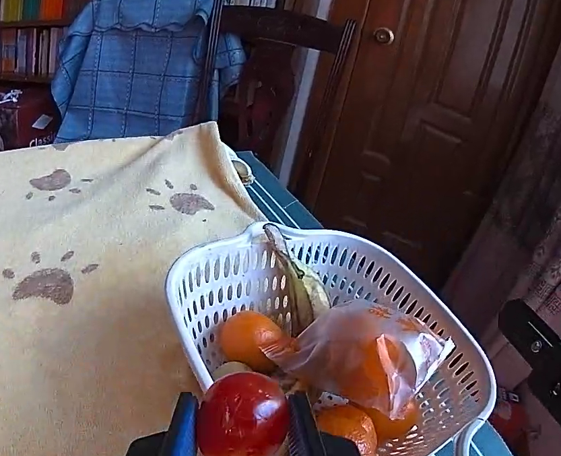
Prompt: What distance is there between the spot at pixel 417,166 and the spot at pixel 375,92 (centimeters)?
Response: It comes to 32 centimeters.

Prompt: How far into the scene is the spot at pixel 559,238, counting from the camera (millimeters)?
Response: It's 953 millimeters away.

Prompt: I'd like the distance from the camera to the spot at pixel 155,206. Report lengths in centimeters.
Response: I'd estimate 38 centimeters.

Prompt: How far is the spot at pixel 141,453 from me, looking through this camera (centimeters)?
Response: 8 centimeters.

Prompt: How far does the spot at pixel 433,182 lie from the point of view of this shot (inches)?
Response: Maybe 60 inches.

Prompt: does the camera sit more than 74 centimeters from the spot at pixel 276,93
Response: Yep

